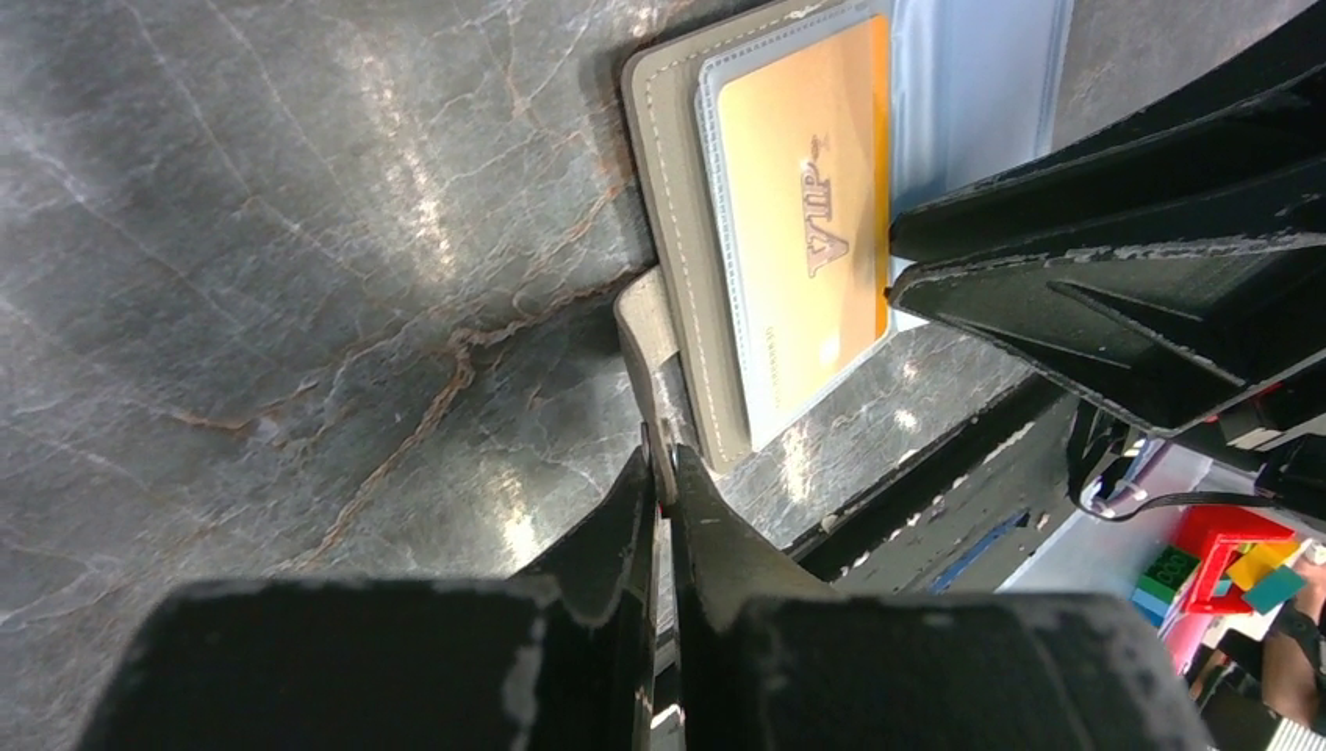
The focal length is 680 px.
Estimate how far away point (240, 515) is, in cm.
11.1
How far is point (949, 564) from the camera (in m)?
0.325
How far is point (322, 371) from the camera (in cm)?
11.1
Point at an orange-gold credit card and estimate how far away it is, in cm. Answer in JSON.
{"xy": [798, 116], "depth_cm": 14.3}
